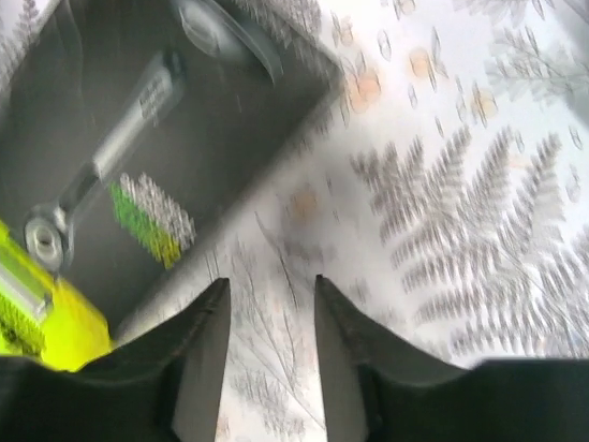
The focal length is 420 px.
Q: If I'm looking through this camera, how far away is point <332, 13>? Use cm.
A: Maybe 18.9 cm.
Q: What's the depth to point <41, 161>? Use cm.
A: Its depth is about 15.7 cm.
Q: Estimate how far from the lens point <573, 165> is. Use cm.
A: 18.8 cm.
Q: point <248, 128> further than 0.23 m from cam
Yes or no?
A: no
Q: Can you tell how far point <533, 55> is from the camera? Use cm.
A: Roughly 18.4 cm.
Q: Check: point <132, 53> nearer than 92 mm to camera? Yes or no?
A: no
